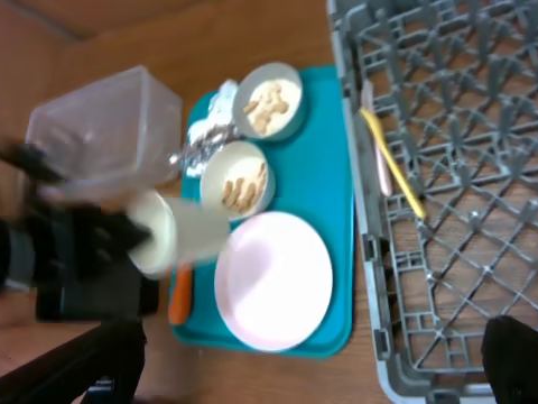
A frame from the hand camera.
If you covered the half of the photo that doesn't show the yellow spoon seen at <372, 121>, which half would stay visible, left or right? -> right
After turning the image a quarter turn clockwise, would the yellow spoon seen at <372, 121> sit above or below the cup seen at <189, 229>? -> below
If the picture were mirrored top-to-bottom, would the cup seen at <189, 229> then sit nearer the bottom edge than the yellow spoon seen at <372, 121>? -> no
